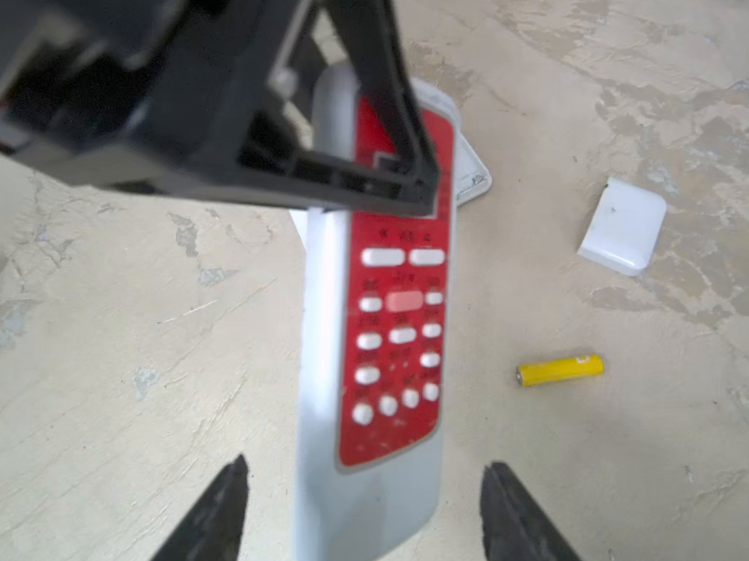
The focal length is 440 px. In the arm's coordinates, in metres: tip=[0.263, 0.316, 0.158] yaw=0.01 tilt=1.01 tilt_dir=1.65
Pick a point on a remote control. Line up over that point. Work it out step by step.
Remote control: pixel (378, 261)
Spot straight below the gripper: (376, 503)
Offset right in the picture ≈ 0.005 m
Offset up in the picture ≈ 0.055 m
Picture right, in the arm's axes = (cos(yaw), sin(yaw)) = (cos(0.01), sin(0.01)) = (1.000, 0.010)
Picture up, in the arm's axes = (-sin(yaw), cos(yaw)) = (-0.010, 1.000)
Move = offset right · picture right + offset up · picture up = 0.005 · (1.000, 0.010) + 0.055 · (-0.010, 1.000) = (0.004, 0.055) m
Target = tip + move = (0.263, 0.316) + (0.004, 0.055) = (0.267, 0.371) m
Length of the move = √(0.004² + 0.055²) = 0.055 m
Lined up before the move (within 0.02 m)? 0.055 ≥ 0.02, so no
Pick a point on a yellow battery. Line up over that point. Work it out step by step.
Yellow battery: pixel (574, 367)
Spot straight below the gripper: (376, 503)
Offset right in the picture ≈ 0.097 m
Offset up in the picture ≈ 0.060 m
Picture right, in the arm's axes = (cos(yaw), sin(yaw)) = (cos(0.01), sin(0.01)) = (1.000, 0.010)
Picture up, in the arm's axes = (-sin(yaw), cos(yaw)) = (-0.010, 1.000)
Move = offset right · picture right + offset up · picture up = 0.097 · (1.000, 0.010) + 0.060 · (-0.010, 1.000) = (0.096, 0.061) m
Target = tip + move = (0.263, 0.316) + (0.096, 0.061) = (0.359, 0.377) m
Length of the move = √(0.096² + 0.061²) = 0.114 m
Lined up before the move (within 0.02 m)? 0.114 ≥ 0.02, so no
